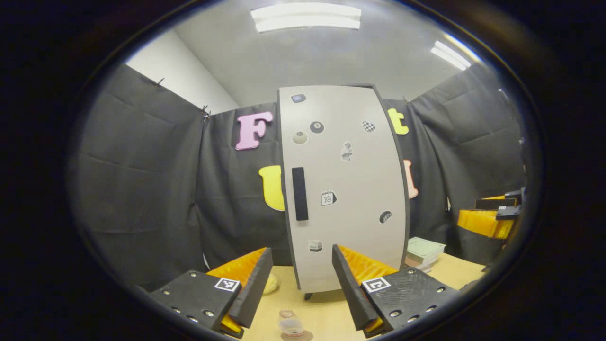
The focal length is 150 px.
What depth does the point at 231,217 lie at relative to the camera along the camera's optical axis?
0.92m

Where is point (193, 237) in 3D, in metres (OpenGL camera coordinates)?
(-0.761, -0.515, -0.763)

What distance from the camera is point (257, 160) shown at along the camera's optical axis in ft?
3.37

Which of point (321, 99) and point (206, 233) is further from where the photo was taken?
point (206, 233)

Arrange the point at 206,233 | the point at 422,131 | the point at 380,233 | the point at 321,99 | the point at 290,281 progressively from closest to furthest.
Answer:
the point at 380,233 < the point at 321,99 < the point at 290,281 < the point at 206,233 < the point at 422,131

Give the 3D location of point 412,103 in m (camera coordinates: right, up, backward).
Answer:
(1.320, 0.939, -1.272)

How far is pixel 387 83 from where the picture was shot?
2.12 metres

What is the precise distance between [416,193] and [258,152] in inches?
55.79

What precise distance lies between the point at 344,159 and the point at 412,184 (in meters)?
1.10

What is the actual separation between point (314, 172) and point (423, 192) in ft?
3.92

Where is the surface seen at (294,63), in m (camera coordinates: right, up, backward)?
(-0.123, 2.011, -1.860)

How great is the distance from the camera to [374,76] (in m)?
2.02

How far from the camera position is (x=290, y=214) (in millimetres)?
458

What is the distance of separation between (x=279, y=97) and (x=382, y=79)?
2.75 m

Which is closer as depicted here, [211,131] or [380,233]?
[380,233]

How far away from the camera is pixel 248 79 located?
2.11m

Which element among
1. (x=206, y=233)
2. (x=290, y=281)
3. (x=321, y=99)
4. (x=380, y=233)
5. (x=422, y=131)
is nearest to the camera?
(x=380, y=233)

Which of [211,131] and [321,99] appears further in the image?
[211,131]

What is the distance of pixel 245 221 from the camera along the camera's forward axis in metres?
0.91

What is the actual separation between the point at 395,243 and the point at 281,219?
67.2 centimetres

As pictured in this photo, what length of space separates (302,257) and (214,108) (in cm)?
246.4

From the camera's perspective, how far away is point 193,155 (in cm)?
98.8

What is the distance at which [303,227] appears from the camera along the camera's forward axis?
0.45 m
